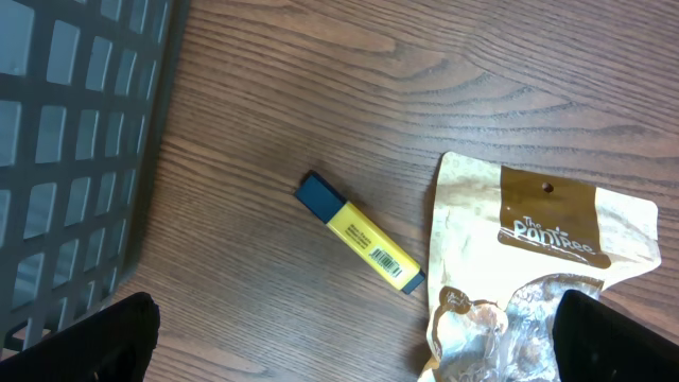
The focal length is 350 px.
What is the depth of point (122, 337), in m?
0.075
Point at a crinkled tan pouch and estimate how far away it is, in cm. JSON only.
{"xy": [541, 235], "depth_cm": 22.5}
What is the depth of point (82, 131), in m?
0.170
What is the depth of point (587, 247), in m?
0.224
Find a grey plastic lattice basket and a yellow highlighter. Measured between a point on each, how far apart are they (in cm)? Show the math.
Grey plastic lattice basket: pixel (88, 51), depth ≈ 15.9 cm
Yellow highlighter: pixel (319, 196), depth ≈ 25.2 cm
Difference in the image plane ≈ 12.3 cm
Depth difference = 25.2 - 15.9 = 9.3 cm
Distance = √(difference in the image plane² + depth difference²) = √(12.3² + 9.3²) = 15.4 cm
